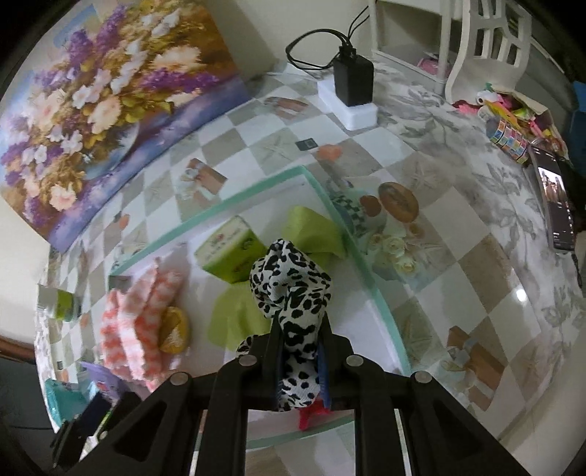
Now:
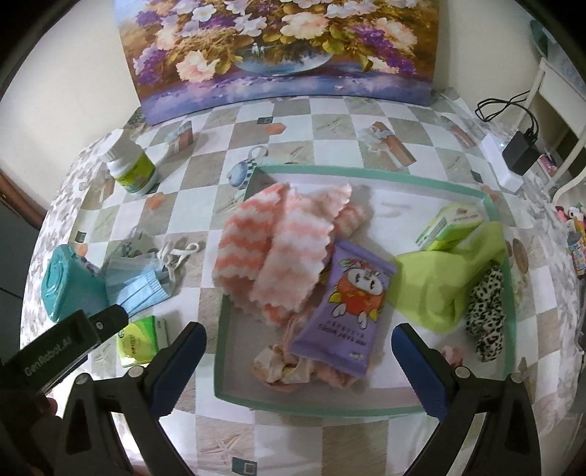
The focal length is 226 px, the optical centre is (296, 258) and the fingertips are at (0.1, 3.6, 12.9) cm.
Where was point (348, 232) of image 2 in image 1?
[161, 306]
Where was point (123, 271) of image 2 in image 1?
[85, 381]
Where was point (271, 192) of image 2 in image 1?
[109, 301]
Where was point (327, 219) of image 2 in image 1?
[137, 309]
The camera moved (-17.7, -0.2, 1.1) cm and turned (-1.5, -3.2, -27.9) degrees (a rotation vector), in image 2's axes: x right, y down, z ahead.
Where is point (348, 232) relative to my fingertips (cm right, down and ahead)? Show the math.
Same point in image 1: (161, 306)
Lens distortion: too large to triangulate
Depth ~ 19.2 cm
Right of the camera = (x - centre x) * depth / focal length = (348 - 296) * 19.2 / 226 = 4.4 cm
Down from the camera = (y - centre y) * depth / focal length = (232 - 258) * 19.2 / 226 = -2.2 cm
From the fingertips = (right, down, depth) - fingertips = (4.4, -2.2, 19.2) - (0.1, 3.6, 12.9) = (4.3, -5.8, 6.3) cm
Is that point where the fingertips would close? no
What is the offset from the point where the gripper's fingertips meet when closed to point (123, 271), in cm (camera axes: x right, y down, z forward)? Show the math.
Same point in image 1: (85, 381)
Lens distortion: too large to triangulate
Depth ~ 20.5 cm
Right of the camera ~ -20.2 cm
Down from the camera ~ 1.5 cm
From the fingertips = (right, down, depth) - fingertips = (-20.2, 1.5, 20.5) - (0.1, 3.6, 12.9) = (-20.3, -2.1, 7.6) cm
Is that point where the fingertips would close? no
